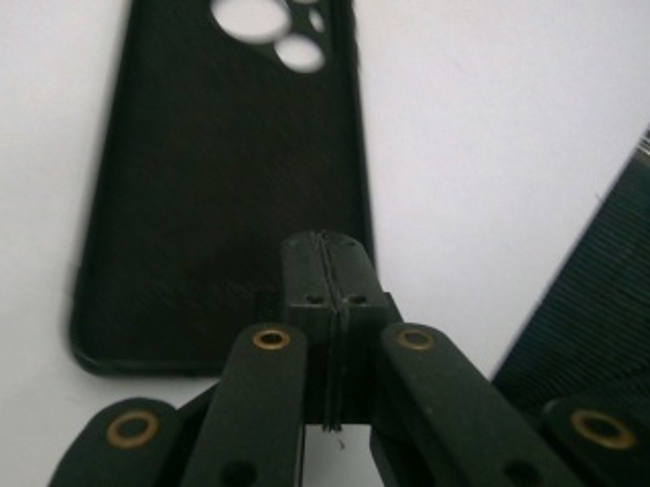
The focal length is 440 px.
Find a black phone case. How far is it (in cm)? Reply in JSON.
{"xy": [232, 171], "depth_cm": 13.6}
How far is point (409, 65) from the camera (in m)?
0.165
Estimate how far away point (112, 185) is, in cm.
12.9
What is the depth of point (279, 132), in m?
0.144
